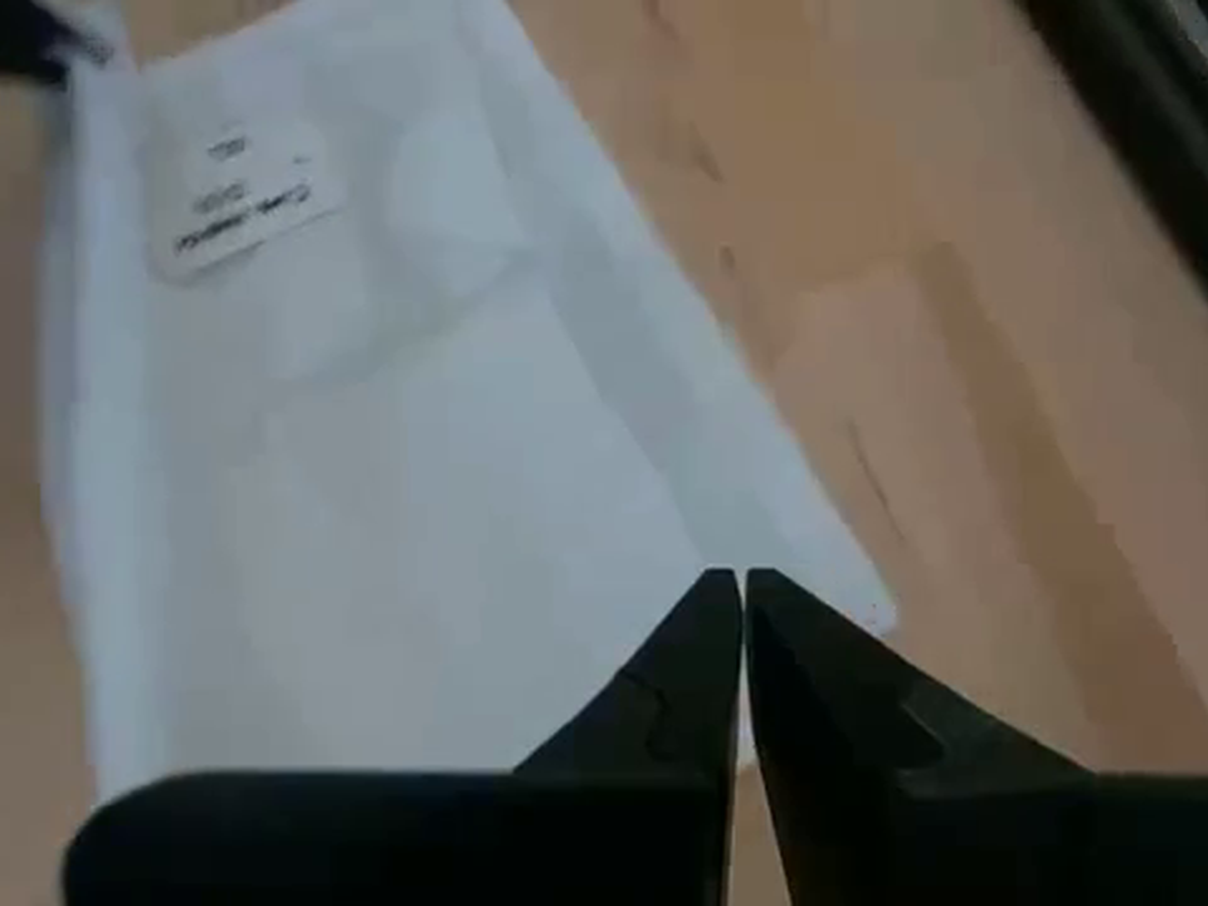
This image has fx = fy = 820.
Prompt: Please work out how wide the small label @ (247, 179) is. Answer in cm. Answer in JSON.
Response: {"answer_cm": 5.0}

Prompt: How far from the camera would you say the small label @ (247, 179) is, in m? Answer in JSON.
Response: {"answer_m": 0.221}

